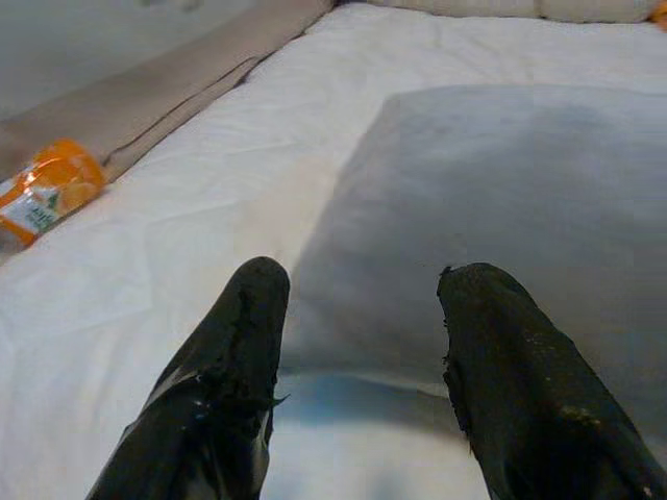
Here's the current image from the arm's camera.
| the surface at (434, 447) depth (from camera) | 20.6 centimeters |
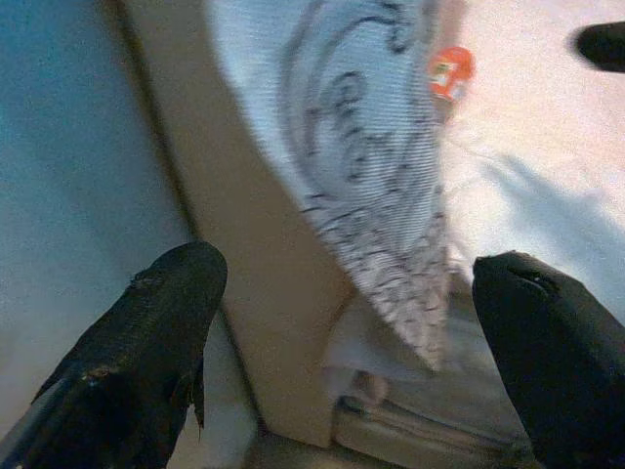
| the surface at (381, 393) depth (from camera) | 51.7 centimeters |
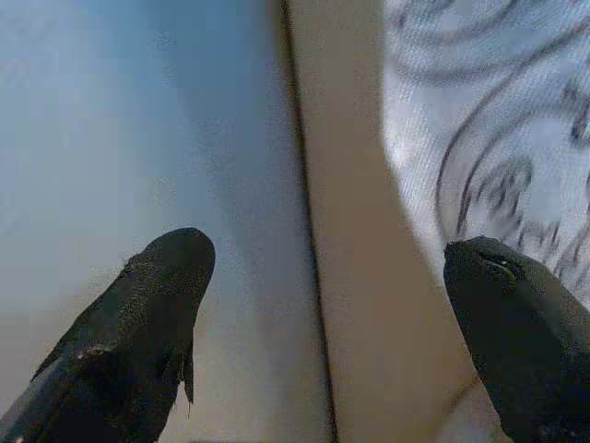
| the surface at (99, 120) depth (from camera) | 15.0 centimeters |
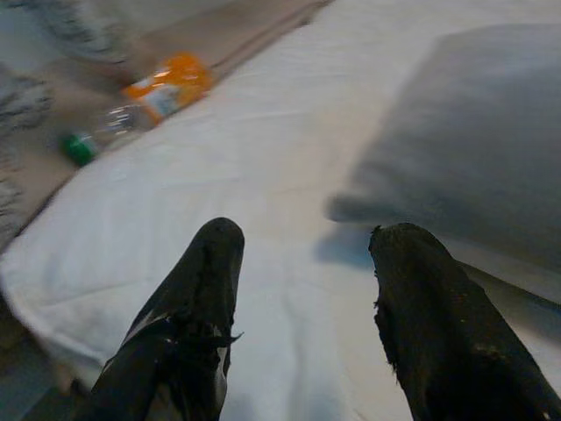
| the surface at (260, 227) depth (from camera) | 29.2 centimeters |
